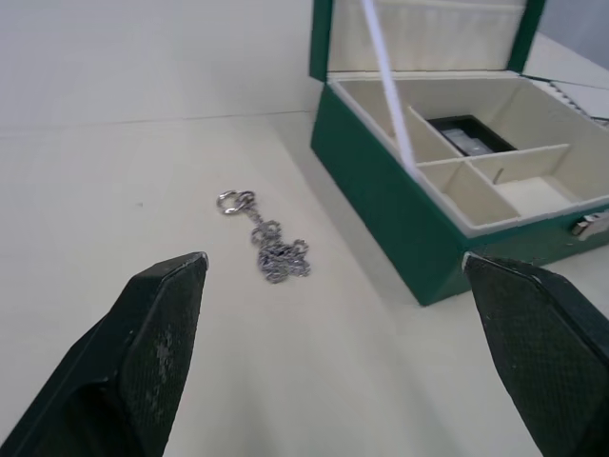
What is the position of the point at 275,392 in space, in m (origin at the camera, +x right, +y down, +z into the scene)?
(-0.014, 0.081, 0.184)

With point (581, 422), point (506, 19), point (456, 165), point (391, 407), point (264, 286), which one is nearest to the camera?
point (581, 422)

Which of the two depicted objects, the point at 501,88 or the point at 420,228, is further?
the point at 501,88

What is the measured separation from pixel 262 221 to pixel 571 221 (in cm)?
19.3

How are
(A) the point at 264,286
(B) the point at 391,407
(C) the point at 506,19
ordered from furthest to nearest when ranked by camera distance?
(C) the point at 506,19
(A) the point at 264,286
(B) the point at 391,407

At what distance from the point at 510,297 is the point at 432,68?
0.312 meters

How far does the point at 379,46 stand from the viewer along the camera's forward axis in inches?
8.99

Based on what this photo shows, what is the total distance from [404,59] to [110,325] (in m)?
0.326

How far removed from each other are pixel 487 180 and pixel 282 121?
0.183 m

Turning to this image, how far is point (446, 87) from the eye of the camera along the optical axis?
1.121 feet

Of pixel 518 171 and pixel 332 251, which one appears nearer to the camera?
pixel 332 251

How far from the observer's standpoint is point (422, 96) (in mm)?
335

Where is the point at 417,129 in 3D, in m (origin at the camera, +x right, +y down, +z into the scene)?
(0.096, -0.083, 0.318)

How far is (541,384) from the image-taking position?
0.070m

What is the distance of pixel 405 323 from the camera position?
0.728 feet

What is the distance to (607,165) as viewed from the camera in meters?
0.313

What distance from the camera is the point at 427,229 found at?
0.683 ft

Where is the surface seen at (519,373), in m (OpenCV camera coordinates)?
(0.045, 0.030, 0.077)

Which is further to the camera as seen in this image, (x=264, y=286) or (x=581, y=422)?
(x=264, y=286)

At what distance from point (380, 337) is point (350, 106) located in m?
0.154

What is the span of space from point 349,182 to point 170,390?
21.7 cm

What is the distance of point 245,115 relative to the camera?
344 millimetres

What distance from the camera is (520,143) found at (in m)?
0.375
